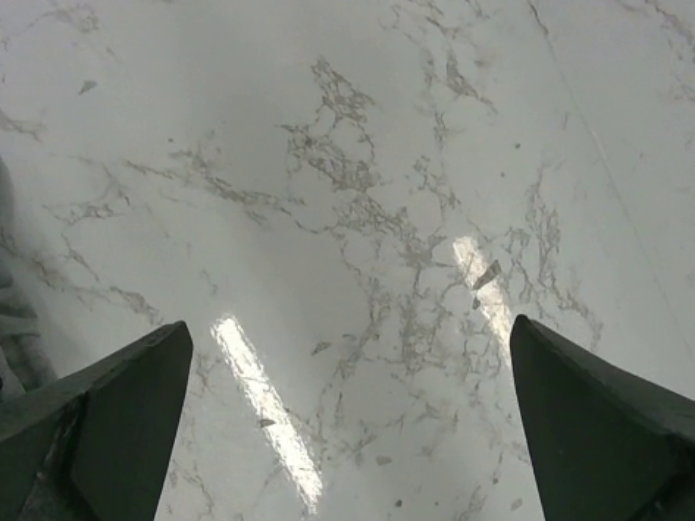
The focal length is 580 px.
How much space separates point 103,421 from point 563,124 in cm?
38.4

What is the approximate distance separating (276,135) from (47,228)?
16.0 centimetres

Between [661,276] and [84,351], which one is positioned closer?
[84,351]

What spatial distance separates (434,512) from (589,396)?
347mm

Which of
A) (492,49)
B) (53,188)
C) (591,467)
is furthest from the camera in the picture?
(492,49)

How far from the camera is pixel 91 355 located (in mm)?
379

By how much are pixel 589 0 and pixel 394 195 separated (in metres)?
0.198

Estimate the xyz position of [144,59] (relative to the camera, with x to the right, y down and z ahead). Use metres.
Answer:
(-0.132, -0.131, 0.374)

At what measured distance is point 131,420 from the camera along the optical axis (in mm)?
109

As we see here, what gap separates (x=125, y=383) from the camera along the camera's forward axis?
107 mm

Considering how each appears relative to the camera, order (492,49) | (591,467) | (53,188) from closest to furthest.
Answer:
1. (591,467)
2. (53,188)
3. (492,49)

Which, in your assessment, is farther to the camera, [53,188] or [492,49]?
[492,49]

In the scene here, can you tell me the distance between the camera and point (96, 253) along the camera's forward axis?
1.236ft

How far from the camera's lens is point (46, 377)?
33.9cm

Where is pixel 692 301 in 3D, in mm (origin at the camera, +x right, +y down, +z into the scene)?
(256, 30, 420)

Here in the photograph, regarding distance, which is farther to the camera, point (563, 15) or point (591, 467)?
point (563, 15)

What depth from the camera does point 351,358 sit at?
39.7 cm

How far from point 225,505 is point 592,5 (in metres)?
0.433

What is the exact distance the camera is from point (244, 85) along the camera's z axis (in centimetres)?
38.1

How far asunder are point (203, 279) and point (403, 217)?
0.462ft

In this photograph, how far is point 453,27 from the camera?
39.4cm

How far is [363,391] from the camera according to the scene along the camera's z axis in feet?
1.307

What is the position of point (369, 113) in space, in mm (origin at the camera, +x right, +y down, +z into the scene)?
(15, -100, 391)
